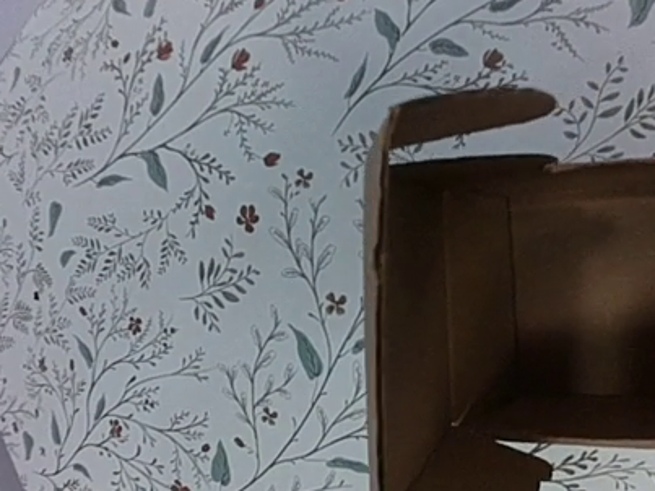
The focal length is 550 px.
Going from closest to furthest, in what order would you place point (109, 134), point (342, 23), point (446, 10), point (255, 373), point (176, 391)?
point (446, 10) → point (342, 23) → point (255, 373) → point (176, 391) → point (109, 134)

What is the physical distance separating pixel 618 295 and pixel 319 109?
196mm

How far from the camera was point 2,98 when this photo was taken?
493mm

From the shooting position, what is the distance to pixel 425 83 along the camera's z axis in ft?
0.964

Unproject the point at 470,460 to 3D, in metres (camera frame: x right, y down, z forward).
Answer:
(0.053, 0.081, 0.194)

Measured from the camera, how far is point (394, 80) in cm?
30.2

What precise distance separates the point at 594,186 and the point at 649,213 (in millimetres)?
32

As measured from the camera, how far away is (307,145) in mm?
326

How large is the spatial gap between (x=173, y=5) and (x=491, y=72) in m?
0.246

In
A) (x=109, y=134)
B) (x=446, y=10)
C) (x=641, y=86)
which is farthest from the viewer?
(x=109, y=134)

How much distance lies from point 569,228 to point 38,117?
0.451 meters

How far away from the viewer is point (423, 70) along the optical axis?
29.4cm

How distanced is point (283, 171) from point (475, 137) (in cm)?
11.7

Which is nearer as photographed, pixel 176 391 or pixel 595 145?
pixel 595 145

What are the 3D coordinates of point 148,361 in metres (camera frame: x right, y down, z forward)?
(-0.131, 0.083, 0.386)

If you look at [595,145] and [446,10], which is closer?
[595,145]

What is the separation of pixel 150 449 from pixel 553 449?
287 millimetres

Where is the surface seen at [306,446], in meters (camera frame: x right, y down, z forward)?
(-0.014, 0.123, 0.326)

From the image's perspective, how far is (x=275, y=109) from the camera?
0.338m

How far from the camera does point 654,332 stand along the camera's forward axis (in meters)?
0.226

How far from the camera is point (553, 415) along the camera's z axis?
0.738ft

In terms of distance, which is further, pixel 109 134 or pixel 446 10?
pixel 109 134

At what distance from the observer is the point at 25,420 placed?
47.0cm
